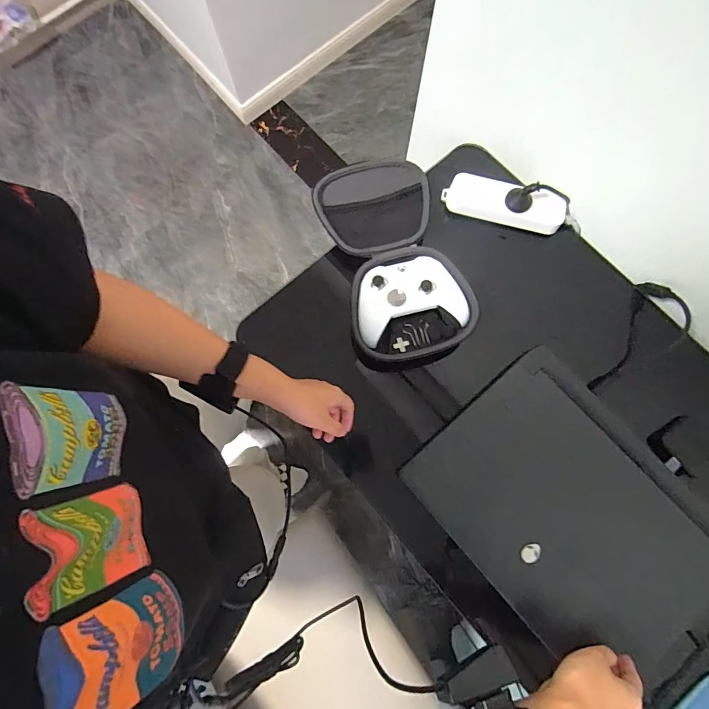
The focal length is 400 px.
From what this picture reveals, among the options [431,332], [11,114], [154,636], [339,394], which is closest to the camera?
[154,636]

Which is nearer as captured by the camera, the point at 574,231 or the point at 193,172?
the point at 574,231

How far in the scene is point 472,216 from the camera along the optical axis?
2.031 ft

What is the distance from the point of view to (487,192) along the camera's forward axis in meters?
0.60

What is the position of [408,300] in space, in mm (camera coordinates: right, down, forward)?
(72, -72, 539)

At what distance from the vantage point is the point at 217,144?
1685 mm

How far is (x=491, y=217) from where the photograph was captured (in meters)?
0.61

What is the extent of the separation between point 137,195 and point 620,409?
1817mm

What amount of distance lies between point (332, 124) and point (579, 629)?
1774 mm

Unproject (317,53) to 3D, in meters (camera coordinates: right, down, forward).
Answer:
(-0.143, -1.152, 1.543)

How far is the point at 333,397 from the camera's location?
0.51 m

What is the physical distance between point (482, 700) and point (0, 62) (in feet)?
9.08

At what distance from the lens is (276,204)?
160.3 cm

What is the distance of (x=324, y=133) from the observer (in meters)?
1.67

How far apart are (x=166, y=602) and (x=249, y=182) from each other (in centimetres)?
166.9

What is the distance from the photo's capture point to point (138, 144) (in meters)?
1.70

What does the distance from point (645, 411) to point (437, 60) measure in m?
0.62

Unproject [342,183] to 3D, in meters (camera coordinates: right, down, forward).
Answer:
(-0.019, -0.263, 0.621)

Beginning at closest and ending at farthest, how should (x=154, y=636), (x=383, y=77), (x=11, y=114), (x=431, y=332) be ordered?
(x=154, y=636), (x=431, y=332), (x=383, y=77), (x=11, y=114)

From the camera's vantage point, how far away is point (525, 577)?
0.53m

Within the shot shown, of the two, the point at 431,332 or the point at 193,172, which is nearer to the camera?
the point at 431,332

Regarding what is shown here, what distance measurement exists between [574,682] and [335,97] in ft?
6.21
